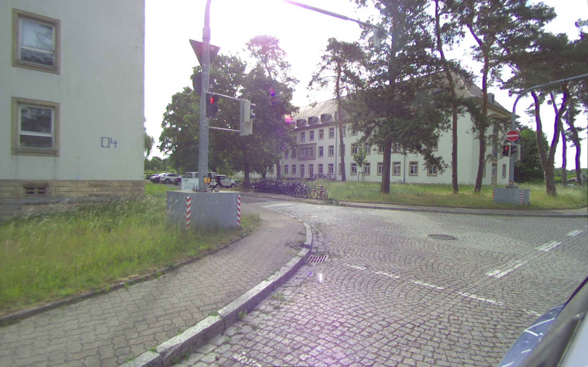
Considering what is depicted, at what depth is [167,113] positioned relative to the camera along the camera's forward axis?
176 feet

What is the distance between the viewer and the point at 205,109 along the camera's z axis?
7617 mm

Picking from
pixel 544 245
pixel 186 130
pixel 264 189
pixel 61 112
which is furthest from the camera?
pixel 186 130

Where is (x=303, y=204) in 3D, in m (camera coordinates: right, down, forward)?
(0.72, 1.26, 16.48)

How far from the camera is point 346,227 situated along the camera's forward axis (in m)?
9.33

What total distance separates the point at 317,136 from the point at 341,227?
5522 centimetres

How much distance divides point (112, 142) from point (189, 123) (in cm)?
1235

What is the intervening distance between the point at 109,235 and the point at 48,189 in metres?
10.3

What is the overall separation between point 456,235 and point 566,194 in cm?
1842

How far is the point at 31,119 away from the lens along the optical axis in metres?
15.0

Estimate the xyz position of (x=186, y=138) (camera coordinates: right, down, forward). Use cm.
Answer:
(-1642, -634, 4814)

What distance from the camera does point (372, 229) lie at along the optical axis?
899cm

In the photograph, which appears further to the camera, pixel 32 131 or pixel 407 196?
pixel 407 196

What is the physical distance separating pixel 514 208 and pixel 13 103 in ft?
77.1

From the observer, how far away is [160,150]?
172 ft

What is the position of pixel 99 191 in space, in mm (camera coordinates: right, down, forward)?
(-8902, 500, 14172)

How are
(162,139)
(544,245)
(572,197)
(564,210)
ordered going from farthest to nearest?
(162,139)
(572,197)
(564,210)
(544,245)

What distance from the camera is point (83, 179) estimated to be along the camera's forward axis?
1380 centimetres

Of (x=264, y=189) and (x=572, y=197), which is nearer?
(x=572, y=197)

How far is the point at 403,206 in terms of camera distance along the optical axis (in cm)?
1553

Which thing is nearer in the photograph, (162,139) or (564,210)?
(564,210)

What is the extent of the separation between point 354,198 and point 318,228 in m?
10.6

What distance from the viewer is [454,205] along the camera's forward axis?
53.4ft
